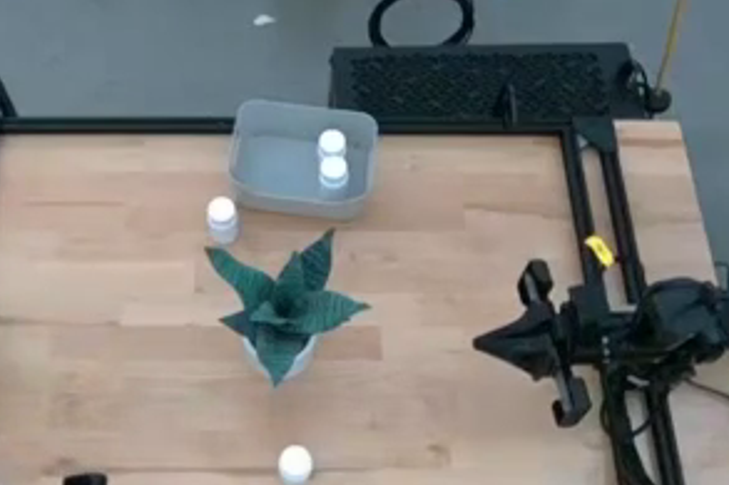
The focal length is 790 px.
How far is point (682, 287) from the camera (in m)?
0.780
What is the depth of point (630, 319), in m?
0.844
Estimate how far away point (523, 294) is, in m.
0.919
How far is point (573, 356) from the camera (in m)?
0.834
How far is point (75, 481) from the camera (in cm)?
85.0
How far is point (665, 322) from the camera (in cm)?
77.3
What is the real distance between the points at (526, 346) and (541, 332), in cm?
3.6
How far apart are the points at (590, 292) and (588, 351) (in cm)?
6.8
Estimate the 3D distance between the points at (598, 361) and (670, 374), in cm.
12.3
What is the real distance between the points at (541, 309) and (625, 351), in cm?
9.6
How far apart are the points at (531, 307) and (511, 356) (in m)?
0.058
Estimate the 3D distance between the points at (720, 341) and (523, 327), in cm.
20.7
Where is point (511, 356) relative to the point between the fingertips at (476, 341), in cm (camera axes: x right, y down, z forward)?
3.8, 1.6, 0.2
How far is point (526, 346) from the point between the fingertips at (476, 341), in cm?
5.1
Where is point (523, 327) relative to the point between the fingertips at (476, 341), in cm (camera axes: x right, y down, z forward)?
5.0, -1.6, -0.3
